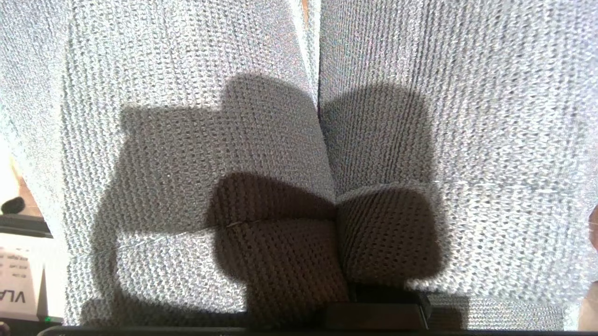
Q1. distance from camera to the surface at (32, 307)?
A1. 33.7 cm

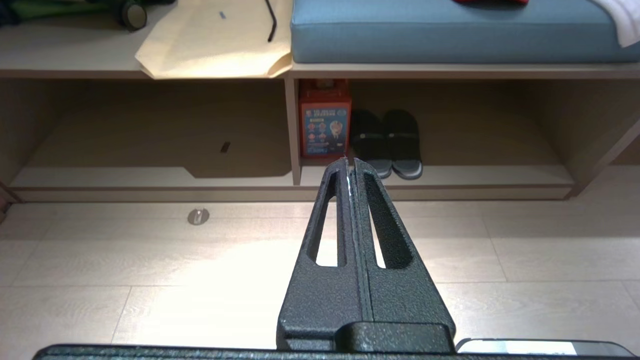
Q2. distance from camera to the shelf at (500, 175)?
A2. 92.6 cm

